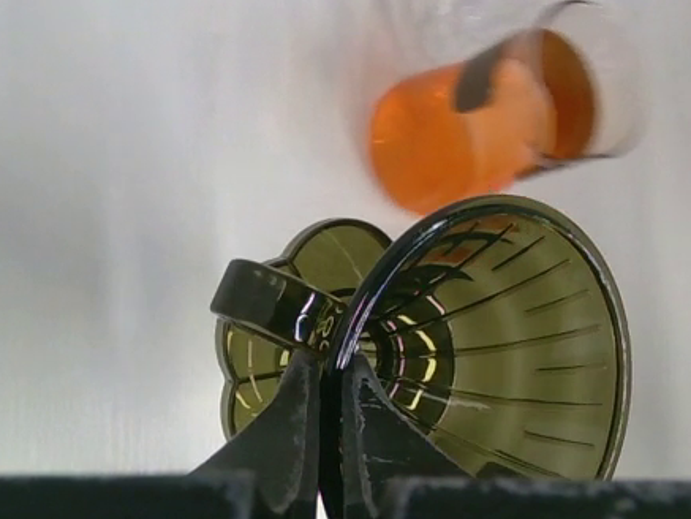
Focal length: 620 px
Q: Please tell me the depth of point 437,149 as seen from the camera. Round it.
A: roughly 33cm
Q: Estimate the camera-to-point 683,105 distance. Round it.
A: roughly 52cm
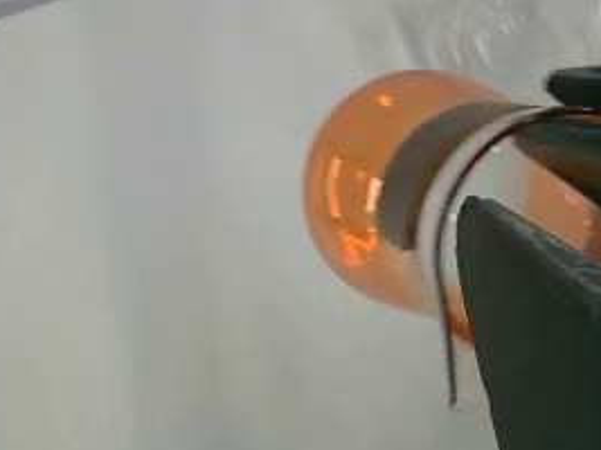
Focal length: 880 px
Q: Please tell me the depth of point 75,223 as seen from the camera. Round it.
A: roughly 67cm
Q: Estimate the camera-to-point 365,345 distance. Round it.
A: roughly 59cm
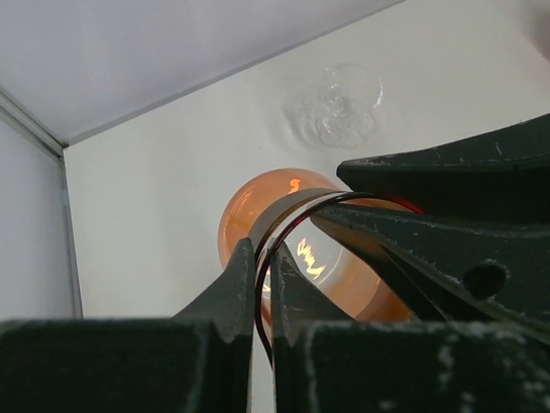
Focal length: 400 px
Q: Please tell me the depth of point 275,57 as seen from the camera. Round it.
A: roughly 73cm
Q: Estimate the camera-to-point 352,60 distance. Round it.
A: roughly 70cm
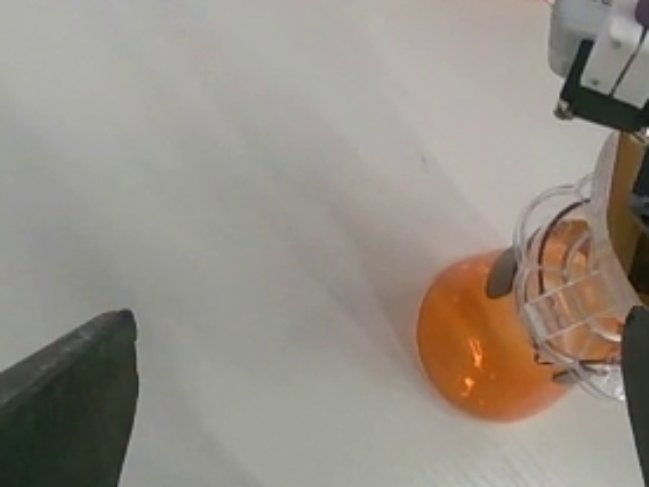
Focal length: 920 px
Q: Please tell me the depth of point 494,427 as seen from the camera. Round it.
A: roughly 48cm
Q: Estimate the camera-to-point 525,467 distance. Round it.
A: roughly 48cm
